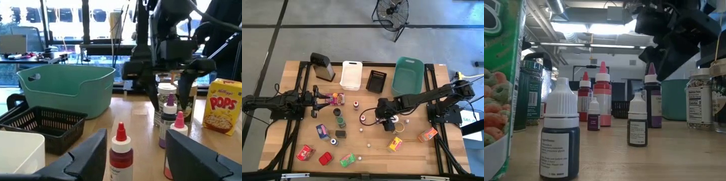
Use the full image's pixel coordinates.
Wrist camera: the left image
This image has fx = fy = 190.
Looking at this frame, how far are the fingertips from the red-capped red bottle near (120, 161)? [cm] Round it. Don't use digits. Seventeen centimetres.
